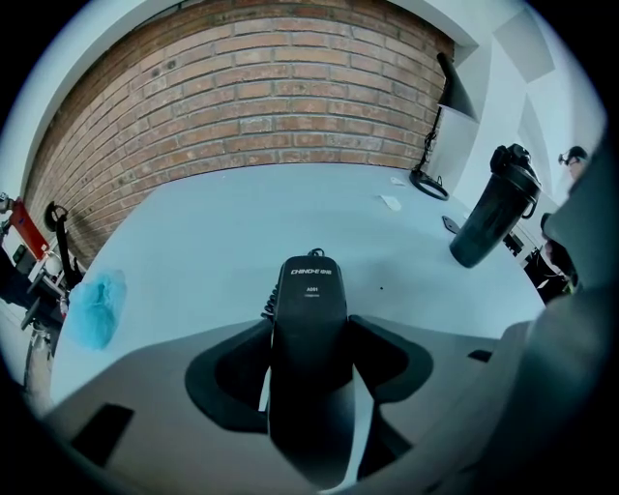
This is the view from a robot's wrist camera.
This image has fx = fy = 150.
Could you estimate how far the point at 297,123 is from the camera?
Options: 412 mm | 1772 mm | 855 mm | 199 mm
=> 412 mm
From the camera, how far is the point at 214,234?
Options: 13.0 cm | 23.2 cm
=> 23.2 cm
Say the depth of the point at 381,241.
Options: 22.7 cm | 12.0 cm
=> 22.7 cm
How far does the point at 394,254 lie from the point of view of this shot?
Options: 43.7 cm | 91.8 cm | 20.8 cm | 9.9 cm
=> 20.8 cm
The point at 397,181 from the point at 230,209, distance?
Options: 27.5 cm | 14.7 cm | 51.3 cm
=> 51.3 cm
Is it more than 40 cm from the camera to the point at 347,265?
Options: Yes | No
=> No
